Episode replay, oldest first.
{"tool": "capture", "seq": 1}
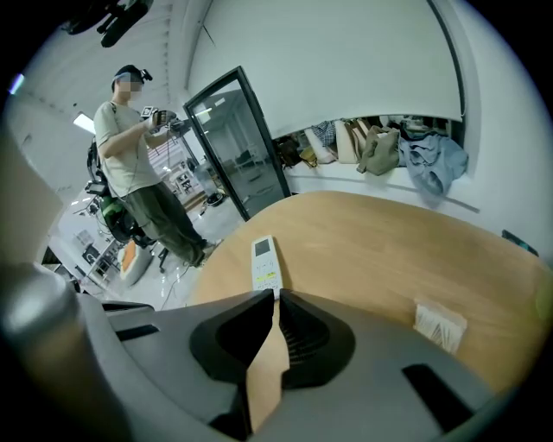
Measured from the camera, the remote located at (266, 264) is 0.233 m away.
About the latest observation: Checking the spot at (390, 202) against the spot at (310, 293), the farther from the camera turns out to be the spot at (390, 202).
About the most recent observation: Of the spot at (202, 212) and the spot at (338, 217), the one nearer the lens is the spot at (338, 217).
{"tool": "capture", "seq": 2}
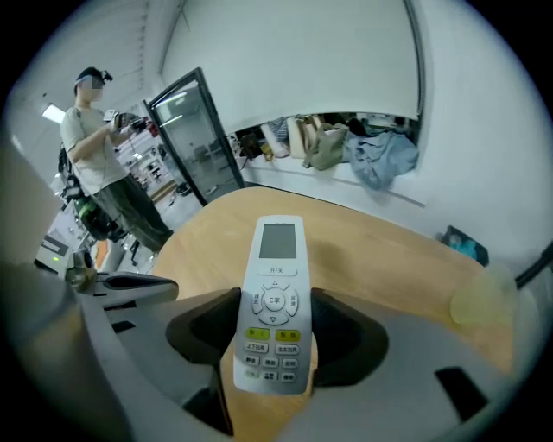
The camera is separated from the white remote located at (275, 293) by 0.090 m.
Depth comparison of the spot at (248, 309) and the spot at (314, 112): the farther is the spot at (314, 112).
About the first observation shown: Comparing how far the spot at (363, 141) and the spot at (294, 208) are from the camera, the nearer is the spot at (294, 208).
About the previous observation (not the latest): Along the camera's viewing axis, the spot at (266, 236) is 0.314 m out.
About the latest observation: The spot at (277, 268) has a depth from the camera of 0.101 m.
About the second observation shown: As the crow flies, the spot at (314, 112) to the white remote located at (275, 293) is 0.948 m.
